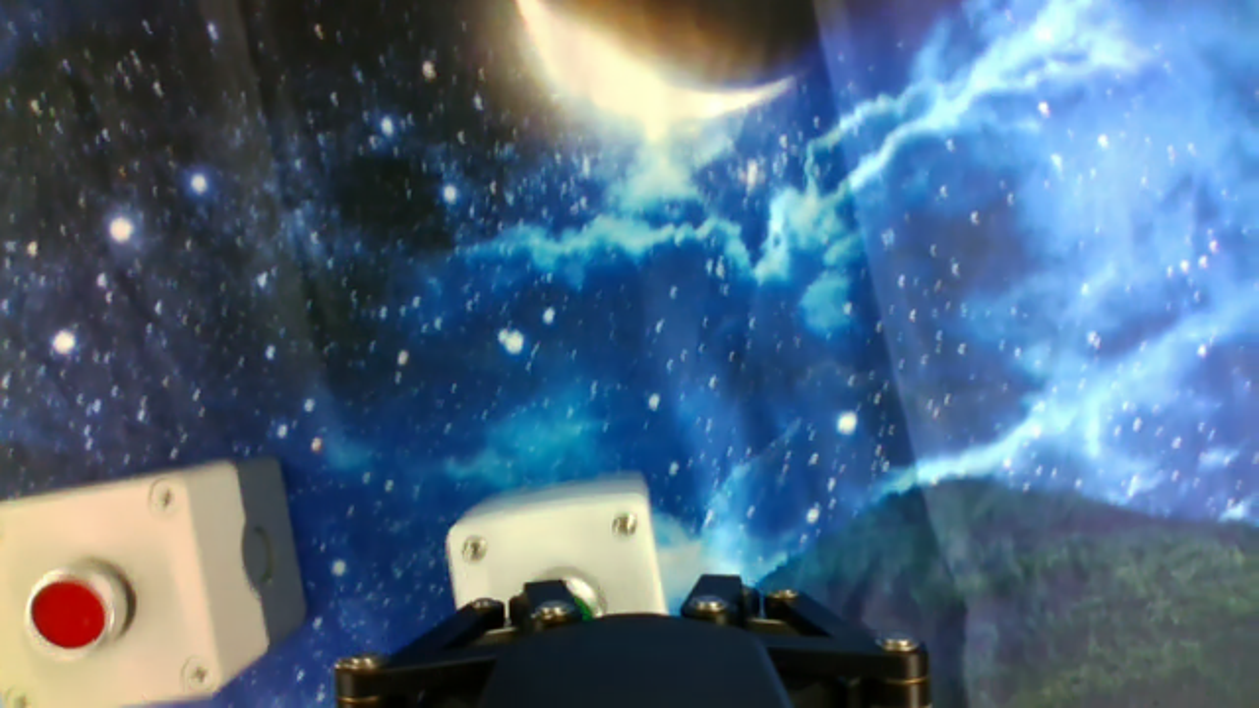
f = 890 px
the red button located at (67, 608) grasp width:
23 mm
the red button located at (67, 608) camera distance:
282 mm
